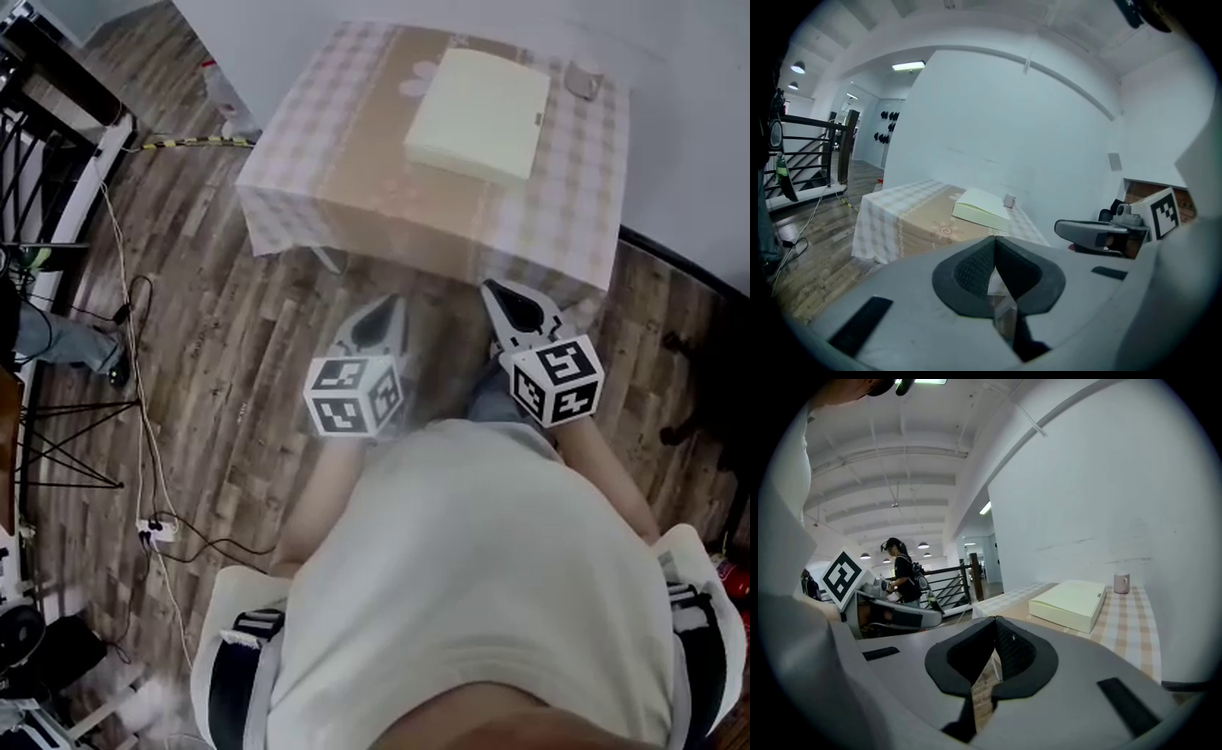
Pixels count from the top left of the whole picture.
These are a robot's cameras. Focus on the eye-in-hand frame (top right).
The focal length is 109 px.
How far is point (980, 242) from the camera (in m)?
0.099
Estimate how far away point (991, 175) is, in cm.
87.8
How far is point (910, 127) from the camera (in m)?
0.790
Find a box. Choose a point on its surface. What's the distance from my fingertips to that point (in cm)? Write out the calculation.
Where the fingertips would meet: pixel (999, 234), depth: about 11.0 cm
Box: pixel (983, 206), depth: about 45.1 cm
Forward = object depth - fingertip depth = 45.1 - 11.0 = 34.1 cm
Right of the fingertips: about -4.4 cm
Down from the fingertips: about 4.1 cm
Total distance = sqrt(forward^2 + right^2 + down^2) = sqrt(34.1^2 + (-4.4)^2 + 4.1^2) = 34.6 cm
